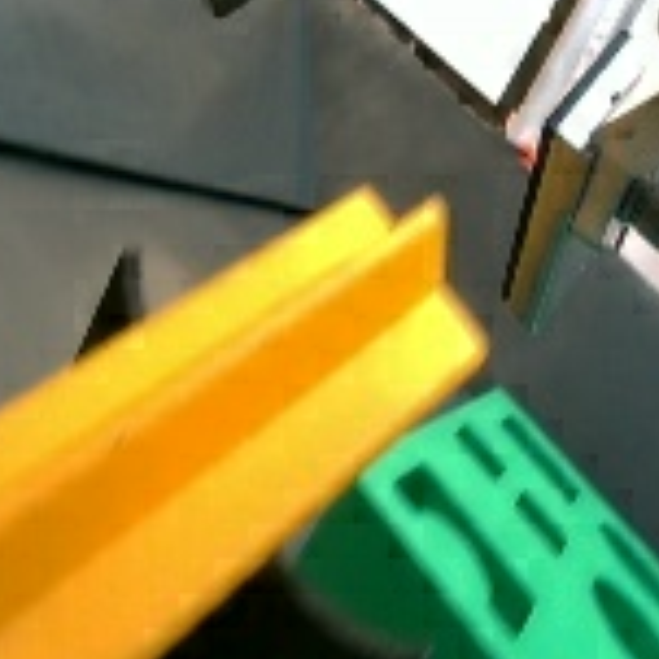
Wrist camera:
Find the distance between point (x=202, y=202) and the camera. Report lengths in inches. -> 19.6 in.
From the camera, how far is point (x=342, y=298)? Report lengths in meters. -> Around 0.163 m.
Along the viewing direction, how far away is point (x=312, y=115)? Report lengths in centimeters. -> 65.8 cm from the camera.
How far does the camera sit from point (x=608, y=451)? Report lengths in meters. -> The depth is 0.543 m.
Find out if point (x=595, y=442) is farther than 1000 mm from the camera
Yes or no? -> No
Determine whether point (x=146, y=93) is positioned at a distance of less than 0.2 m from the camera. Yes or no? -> No
